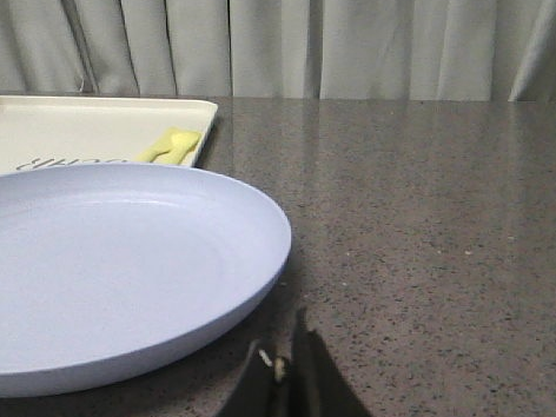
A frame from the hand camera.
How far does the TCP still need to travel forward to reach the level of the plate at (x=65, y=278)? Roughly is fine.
19 cm

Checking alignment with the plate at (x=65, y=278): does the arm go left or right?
left

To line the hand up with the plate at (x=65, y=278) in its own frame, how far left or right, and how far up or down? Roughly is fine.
left by 12 cm / down by 7 cm

